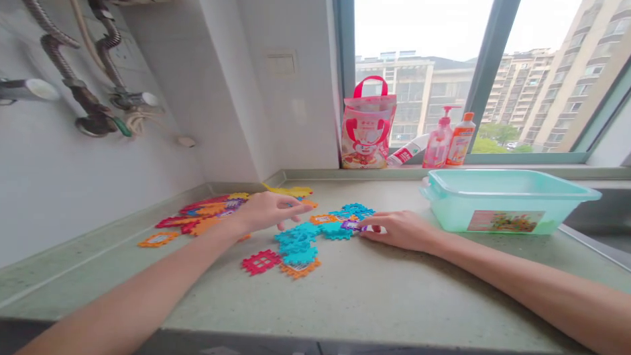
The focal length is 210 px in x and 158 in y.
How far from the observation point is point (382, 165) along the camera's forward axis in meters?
0.72

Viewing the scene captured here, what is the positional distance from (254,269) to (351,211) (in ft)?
0.84

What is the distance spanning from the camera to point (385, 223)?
33.1 cm

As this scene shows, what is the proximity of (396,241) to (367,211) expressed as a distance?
16.4 cm

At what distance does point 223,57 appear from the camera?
1.765 feet

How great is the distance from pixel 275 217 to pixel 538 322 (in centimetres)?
38.8

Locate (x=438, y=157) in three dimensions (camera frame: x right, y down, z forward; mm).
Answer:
(421, -92, 674)

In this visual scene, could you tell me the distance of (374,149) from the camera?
26.11 inches

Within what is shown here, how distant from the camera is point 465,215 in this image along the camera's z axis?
33.4cm

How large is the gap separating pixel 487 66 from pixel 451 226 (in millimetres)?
679

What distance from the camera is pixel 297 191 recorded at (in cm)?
63.1

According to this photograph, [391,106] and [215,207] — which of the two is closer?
[215,207]

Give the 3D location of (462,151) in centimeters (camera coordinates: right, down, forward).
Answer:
(49.6, -11.7, 65.5)

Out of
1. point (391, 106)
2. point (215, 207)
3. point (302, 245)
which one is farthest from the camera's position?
point (391, 106)

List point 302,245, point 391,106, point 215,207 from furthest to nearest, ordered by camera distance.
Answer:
point 391,106 > point 215,207 > point 302,245

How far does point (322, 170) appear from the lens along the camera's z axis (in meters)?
0.78

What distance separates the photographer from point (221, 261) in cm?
34.9

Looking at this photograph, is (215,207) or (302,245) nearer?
(302,245)

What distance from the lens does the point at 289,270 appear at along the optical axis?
12.10 inches

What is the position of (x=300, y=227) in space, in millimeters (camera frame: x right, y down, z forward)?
(-29, 135, 421)

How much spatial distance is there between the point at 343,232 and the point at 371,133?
1.306 ft

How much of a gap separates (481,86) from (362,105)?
1.258 feet
